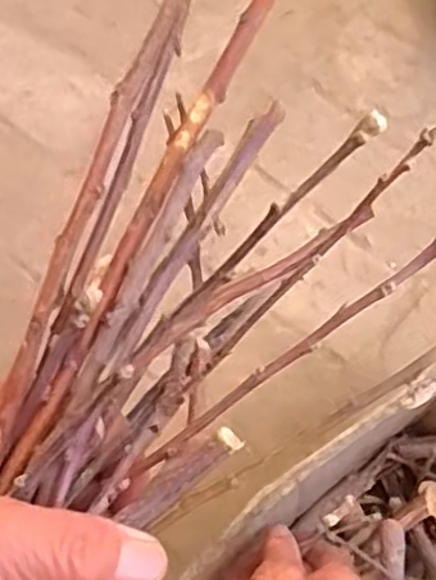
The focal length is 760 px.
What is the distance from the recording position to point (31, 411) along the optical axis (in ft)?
0.720

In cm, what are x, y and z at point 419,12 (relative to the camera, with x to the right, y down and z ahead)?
(22.4, -30.0, 86.9)

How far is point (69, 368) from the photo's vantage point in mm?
226

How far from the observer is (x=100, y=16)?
91.2cm

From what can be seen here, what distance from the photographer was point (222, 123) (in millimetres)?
837

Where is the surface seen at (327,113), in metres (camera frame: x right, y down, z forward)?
(0.117, -0.181, 0.824)

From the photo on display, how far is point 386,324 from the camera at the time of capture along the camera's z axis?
2.295 ft

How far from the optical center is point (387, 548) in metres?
0.475

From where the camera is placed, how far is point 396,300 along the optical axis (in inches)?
27.80

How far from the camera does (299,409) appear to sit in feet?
2.229

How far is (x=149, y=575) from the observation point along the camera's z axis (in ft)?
0.702

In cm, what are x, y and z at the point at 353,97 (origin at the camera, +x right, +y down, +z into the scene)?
(14.6, -20.0, 83.6)
